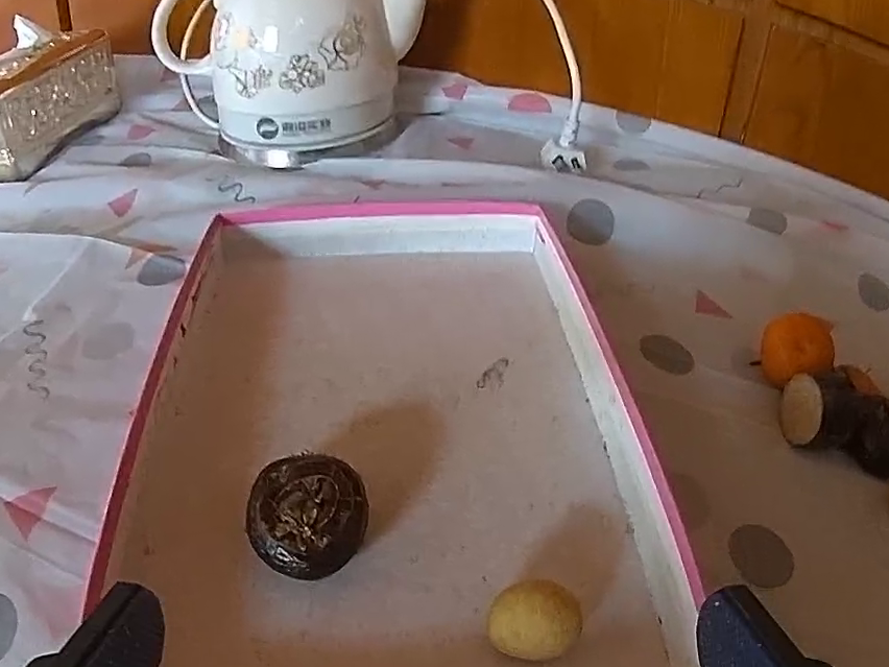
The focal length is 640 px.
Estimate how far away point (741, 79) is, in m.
0.456
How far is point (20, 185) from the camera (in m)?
0.445
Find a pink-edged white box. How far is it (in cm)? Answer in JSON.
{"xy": [431, 347], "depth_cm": 30.2}
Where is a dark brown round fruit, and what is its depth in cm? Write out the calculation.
Position in the image: (309, 511)
Edge pixels: (245, 517), (367, 517)
Span in the image = 367 − 245 = 122 px
Physical span ≈ 4.1 cm
Distance from the camera = focal length × physical span ÷ span in the image = 640 × 4.1 ÷ 122 = 21.5 cm
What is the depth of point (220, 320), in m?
0.312
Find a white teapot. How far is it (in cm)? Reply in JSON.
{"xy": [304, 54], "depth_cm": 40.3}
